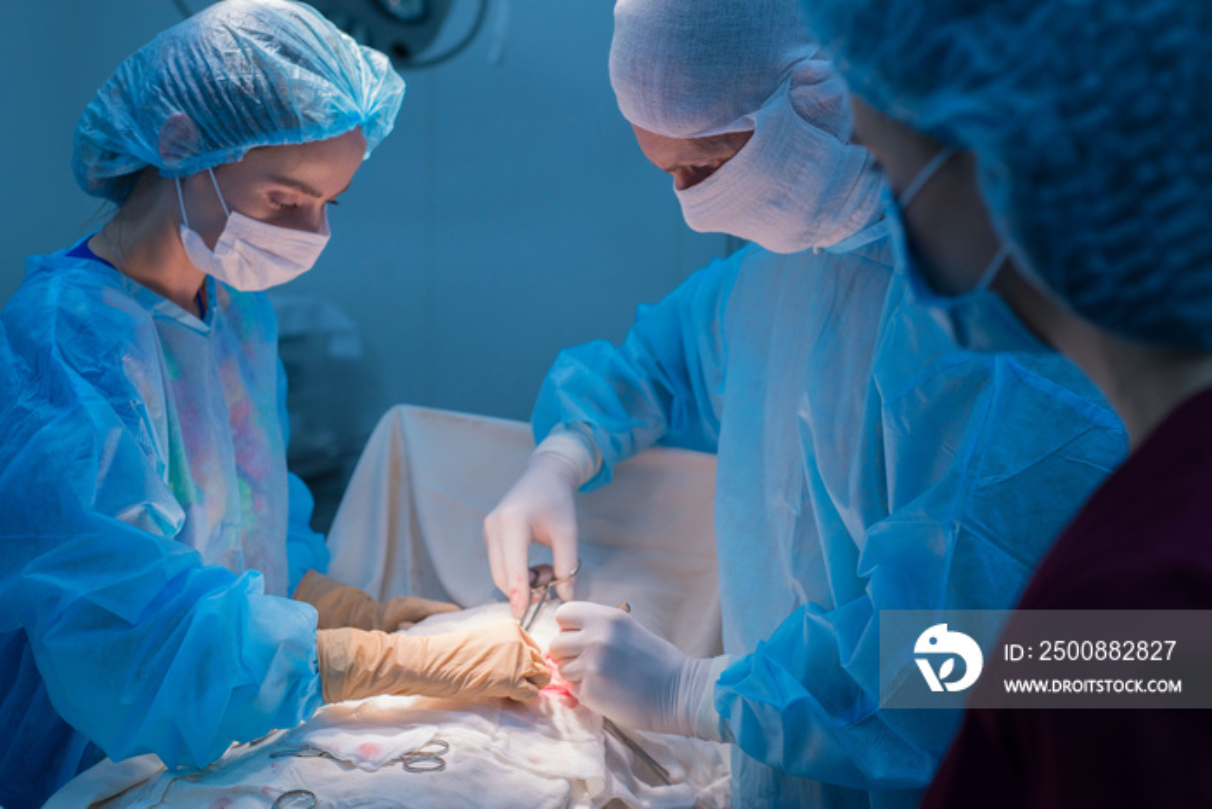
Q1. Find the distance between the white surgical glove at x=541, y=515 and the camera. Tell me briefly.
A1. The white surgical glove at x=541, y=515 sits about 139.2 centimeters away.

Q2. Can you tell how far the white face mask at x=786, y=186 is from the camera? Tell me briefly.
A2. It's roughly 111.9 centimeters from the lens.

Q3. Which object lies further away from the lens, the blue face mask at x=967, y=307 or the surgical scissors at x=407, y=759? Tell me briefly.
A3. The surgical scissors is farther.

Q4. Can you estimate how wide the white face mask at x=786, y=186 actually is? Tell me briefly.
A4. Just about 15.6 centimeters.

